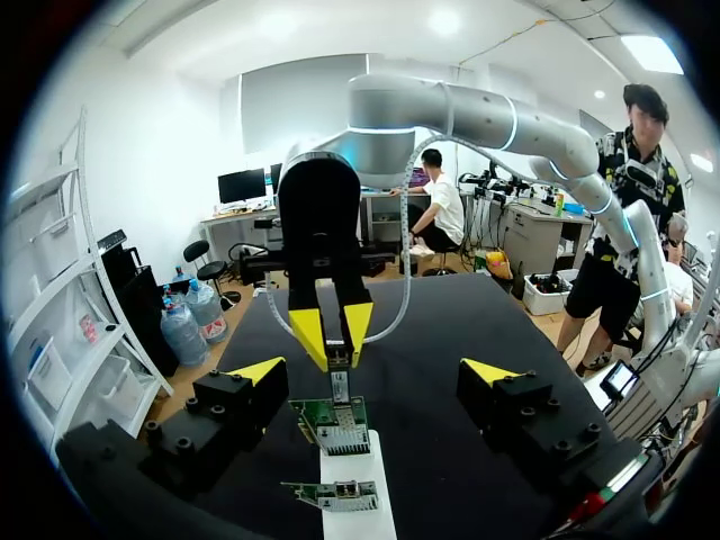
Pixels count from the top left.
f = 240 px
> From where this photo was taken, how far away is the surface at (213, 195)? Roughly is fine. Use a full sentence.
Seen from the camera, the surface at (213, 195) lies at a depth of 228 centimetres.
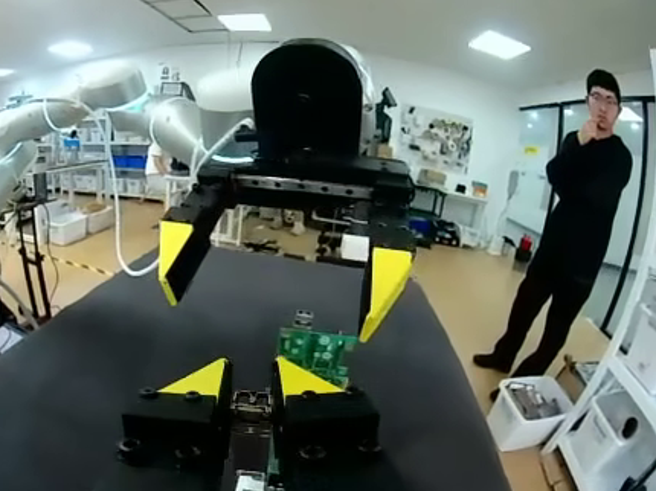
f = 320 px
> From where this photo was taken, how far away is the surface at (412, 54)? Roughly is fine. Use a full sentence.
Seen from the camera, the surface at (412, 54) lies at a depth of 388 centimetres.
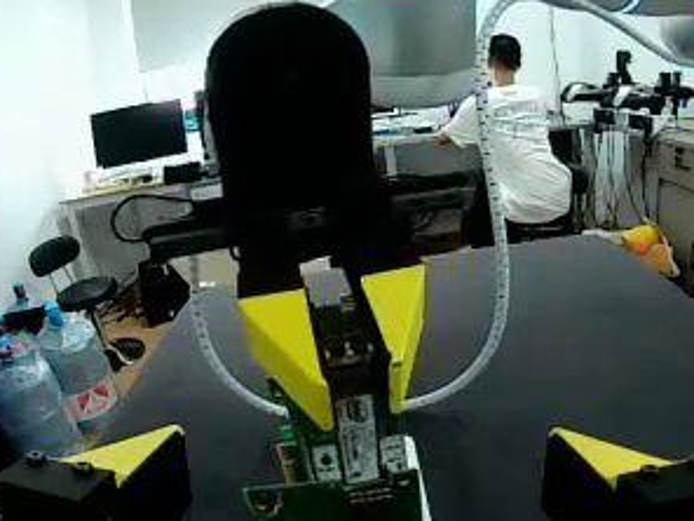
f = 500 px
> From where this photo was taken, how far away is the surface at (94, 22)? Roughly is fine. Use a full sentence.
Seen from the camera, the surface at (94, 22) lies at a depth of 280 centimetres.
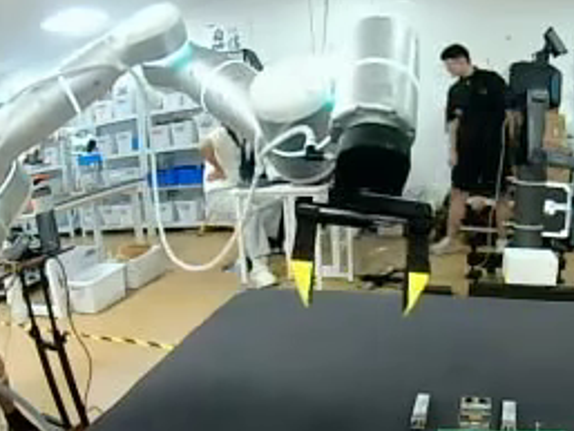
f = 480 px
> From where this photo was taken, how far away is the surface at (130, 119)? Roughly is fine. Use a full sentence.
Seen from the camera, the surface at (130, 119) lies at a depth of 513 centimetres.
